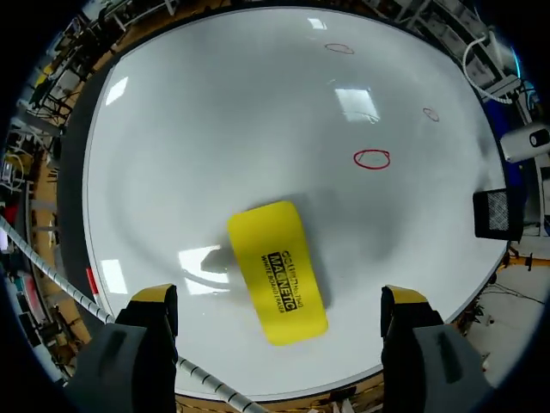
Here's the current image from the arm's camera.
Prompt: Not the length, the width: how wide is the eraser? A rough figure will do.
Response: 5 centimeters

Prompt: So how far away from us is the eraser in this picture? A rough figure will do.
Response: 12 centimeters

